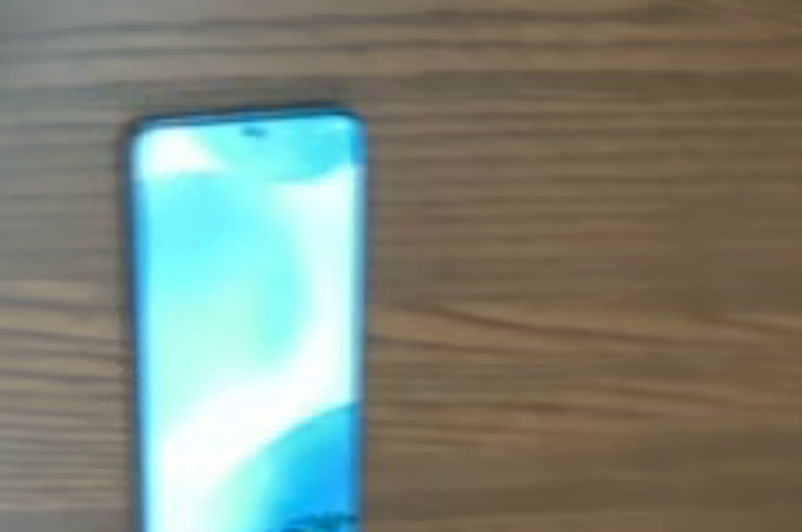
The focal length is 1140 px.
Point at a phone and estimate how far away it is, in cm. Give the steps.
Pixel: (250, 180)
Endpoints: (133, 356), (360, 349)
Size in the image = √((360 - 133)² + (356 - 349)²) = 227 px
Physical size ≈ 7.5 cm
Depth = focal length × physical size / size in the image = 1140 × 7.5 / 227 = 37.7 cm
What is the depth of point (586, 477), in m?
0.461
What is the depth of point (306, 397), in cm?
37.7
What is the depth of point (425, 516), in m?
0.423
